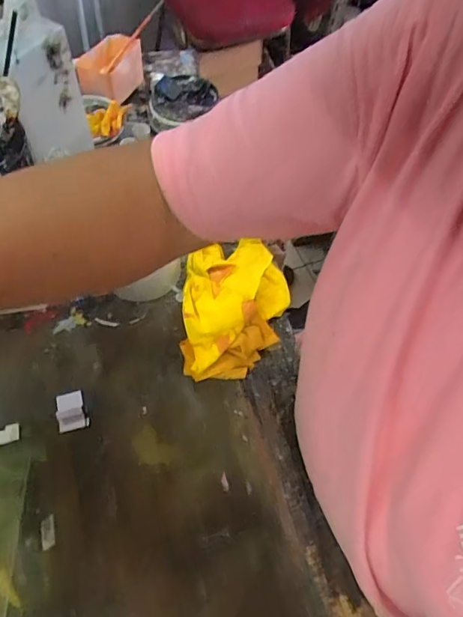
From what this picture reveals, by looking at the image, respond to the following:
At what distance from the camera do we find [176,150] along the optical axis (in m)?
0.303

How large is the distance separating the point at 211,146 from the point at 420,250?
150mm

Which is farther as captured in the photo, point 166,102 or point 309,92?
point 166,102

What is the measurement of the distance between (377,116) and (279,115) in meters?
0.062

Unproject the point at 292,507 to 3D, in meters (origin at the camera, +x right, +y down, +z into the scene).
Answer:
(0.062, 0.202, 0.452)

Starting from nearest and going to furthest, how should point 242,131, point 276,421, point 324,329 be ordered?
point 242,131
point 324,329
point 276,421

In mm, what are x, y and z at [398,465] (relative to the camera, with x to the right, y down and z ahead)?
(107, 101, 286)

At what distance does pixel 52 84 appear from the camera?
502 millimetres

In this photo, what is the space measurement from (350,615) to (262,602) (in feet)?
0.416

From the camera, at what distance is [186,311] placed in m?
0.513

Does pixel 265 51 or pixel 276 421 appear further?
pixel 265 51

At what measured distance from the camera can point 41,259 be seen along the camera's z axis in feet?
0.823

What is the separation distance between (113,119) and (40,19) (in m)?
0.216

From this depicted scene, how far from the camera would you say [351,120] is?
0.259m

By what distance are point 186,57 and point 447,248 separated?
74.1 cm

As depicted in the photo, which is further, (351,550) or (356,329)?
(351,550)

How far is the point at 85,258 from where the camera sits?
0.876 feet

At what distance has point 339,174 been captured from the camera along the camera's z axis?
0.917ft

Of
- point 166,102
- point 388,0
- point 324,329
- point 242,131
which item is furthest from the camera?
point 166,102

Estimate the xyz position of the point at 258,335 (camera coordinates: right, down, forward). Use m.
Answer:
(0.031, 0.032, 0.519)

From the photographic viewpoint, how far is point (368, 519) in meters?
0.344

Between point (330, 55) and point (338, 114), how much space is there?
0.034 metres

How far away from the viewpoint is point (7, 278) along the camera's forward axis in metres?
0.241
